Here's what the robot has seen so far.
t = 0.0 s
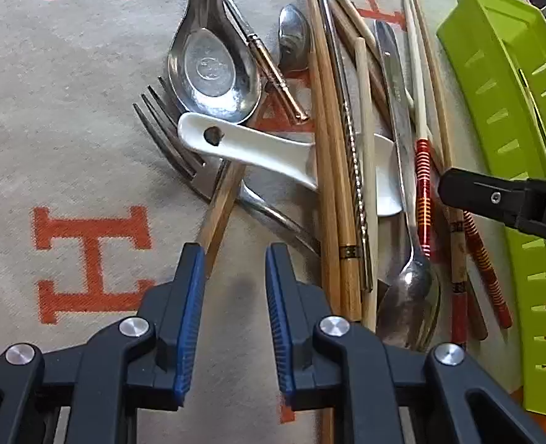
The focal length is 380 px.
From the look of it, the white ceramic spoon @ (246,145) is 134 mm from the camera.
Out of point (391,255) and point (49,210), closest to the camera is point (49,210).
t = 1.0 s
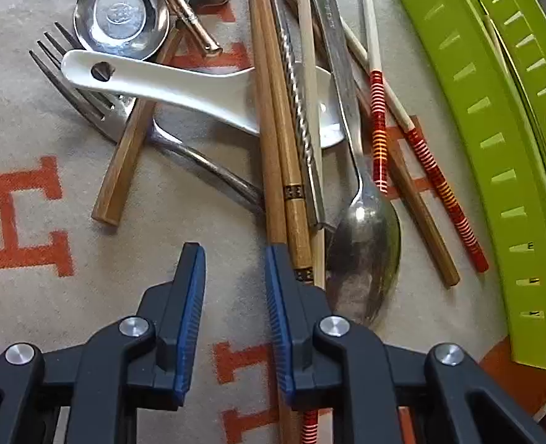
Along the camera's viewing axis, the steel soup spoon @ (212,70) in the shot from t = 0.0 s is 161 mm out.
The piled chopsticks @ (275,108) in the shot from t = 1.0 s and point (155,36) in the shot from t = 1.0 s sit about 57 mm from each other.
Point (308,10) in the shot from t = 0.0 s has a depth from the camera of 183 mm.
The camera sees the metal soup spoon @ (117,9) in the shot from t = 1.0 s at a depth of 138 mm.
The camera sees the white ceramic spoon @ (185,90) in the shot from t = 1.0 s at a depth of 127 mm.
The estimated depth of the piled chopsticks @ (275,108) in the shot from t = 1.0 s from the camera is 141 mm.
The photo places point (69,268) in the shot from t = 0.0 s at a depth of 128 mm.
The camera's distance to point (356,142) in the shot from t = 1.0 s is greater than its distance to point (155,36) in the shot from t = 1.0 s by 26 mm.
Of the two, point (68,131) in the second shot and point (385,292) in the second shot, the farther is point (385,292) in the second shot.
